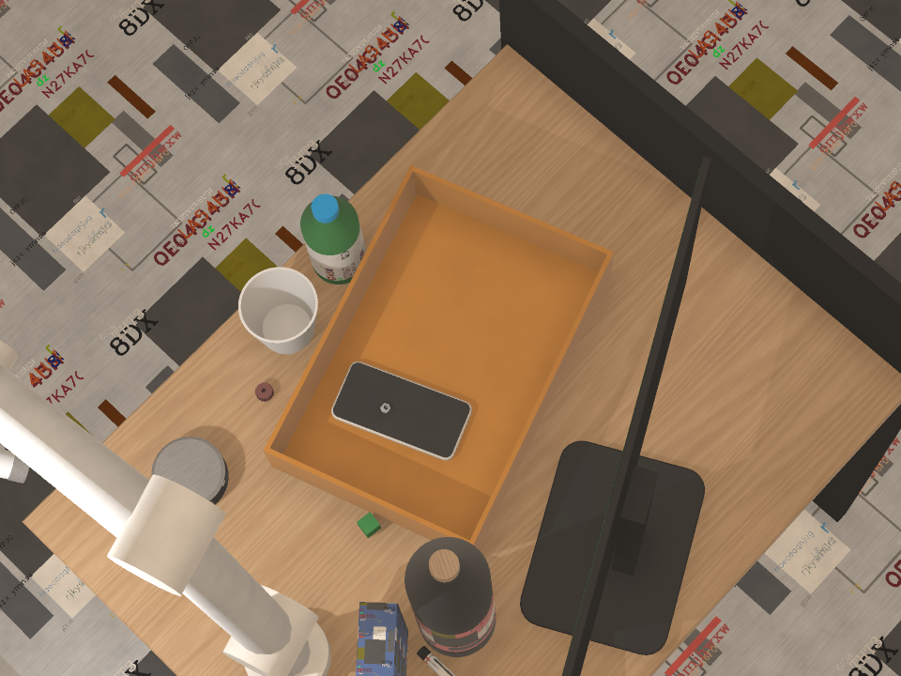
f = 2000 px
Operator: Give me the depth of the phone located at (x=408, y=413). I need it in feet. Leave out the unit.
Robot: 7.6
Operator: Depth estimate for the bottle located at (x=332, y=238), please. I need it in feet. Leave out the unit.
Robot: 7.4
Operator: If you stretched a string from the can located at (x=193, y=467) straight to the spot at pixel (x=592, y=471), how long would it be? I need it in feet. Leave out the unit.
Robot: 1.5
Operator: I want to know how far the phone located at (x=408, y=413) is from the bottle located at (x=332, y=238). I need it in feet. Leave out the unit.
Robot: 0.7
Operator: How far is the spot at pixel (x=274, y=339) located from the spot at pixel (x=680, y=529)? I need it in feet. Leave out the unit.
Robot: 1.7
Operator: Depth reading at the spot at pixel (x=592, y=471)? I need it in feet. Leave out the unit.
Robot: 7.5
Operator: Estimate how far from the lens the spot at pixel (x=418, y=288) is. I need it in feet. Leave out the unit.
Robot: 7.8
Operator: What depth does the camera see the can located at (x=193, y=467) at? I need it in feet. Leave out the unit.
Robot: 7.5
